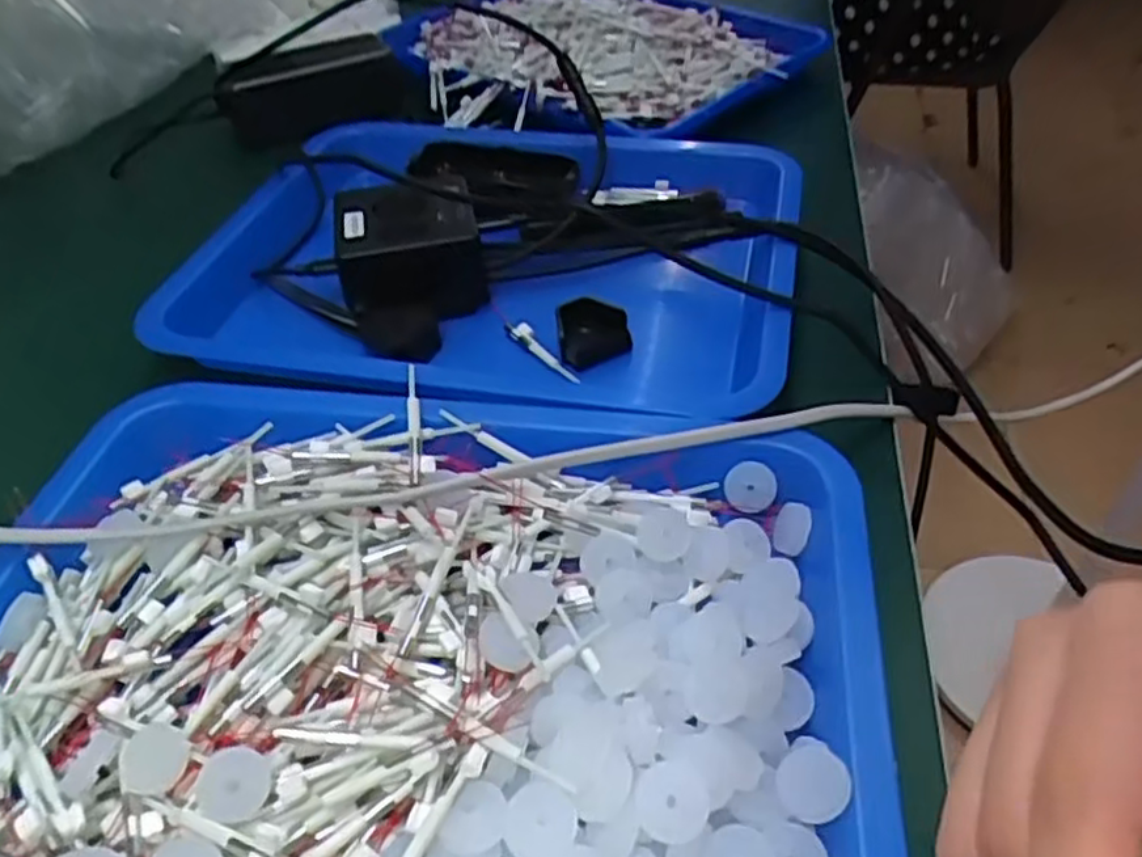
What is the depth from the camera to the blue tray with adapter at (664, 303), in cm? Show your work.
Edges: (137, 310), (789, 362)
True size across the line of sight ≈ 37.2 cm
Apparent size = √((789 - 137)² + (362 - 310)²) = 654 px
Focal length ≈ 850 px
Distance = focal length × true size / apparent size = 850 × 37.2 / 654 = 48.3 cm
